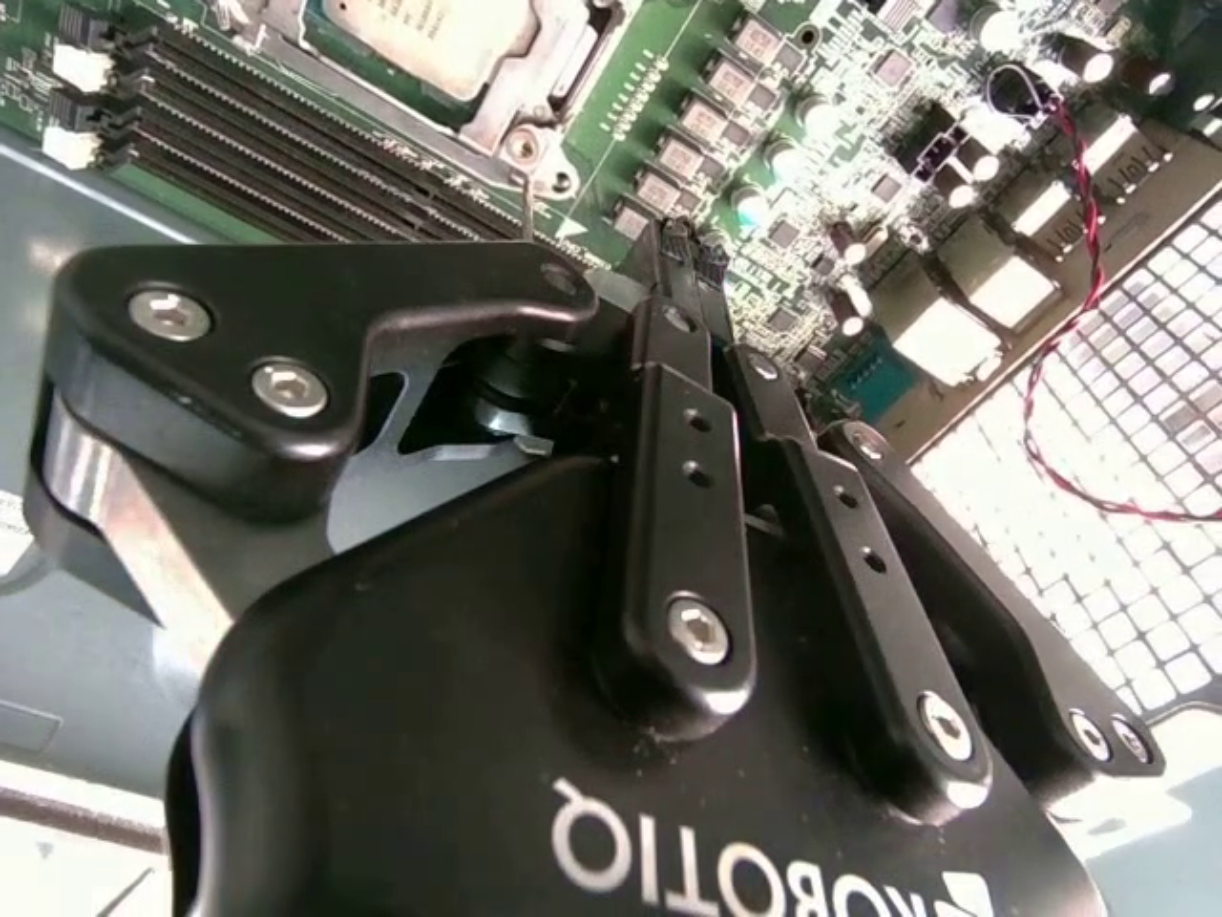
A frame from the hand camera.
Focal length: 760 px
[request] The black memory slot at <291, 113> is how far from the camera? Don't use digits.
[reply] nineteen centimetres
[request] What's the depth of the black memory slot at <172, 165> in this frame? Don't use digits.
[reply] nineteen centimetres
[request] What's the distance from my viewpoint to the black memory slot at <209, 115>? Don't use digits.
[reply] nineteen centimetres
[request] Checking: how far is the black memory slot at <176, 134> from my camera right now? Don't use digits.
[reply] nineteen centimetres
